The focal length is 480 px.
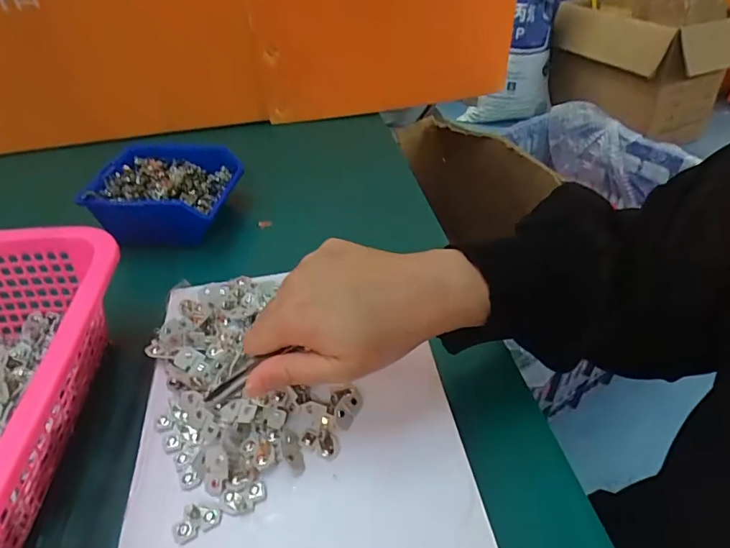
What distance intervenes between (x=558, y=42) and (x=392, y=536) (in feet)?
8.68

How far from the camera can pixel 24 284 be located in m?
0.39

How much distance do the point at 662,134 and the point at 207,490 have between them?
93.18 inches

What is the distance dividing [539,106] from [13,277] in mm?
2530

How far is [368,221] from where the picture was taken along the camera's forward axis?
2.631ft

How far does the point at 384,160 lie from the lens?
72.1 centimetres

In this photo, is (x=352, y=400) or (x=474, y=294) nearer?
(x=474, y=294)

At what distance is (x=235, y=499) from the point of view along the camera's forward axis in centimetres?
28.1

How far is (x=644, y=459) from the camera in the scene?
963 mm

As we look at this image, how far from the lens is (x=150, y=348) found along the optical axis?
14.55 inches

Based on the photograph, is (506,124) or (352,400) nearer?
(352,400)

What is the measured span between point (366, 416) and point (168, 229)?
11.45 inches

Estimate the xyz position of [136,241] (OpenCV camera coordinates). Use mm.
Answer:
(-243, -35, 508)

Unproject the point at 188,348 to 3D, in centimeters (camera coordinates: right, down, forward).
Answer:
(-13.0, 5.5, 35.3)

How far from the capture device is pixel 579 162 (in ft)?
4.42

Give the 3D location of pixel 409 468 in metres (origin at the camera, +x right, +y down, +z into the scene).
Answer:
(0.027, 0.119, 0.292)

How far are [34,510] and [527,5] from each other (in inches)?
101.82

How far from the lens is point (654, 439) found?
0.94 meters

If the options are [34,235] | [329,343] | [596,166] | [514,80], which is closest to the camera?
[329,343]

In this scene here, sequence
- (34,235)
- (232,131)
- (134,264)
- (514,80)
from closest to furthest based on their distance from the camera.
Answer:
1. (34,235)
2. (134,264)
3. (232,131)
4. (514,80)

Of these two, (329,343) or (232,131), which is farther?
(232,131)

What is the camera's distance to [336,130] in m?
0.73

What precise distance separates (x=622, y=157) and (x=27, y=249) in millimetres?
1390
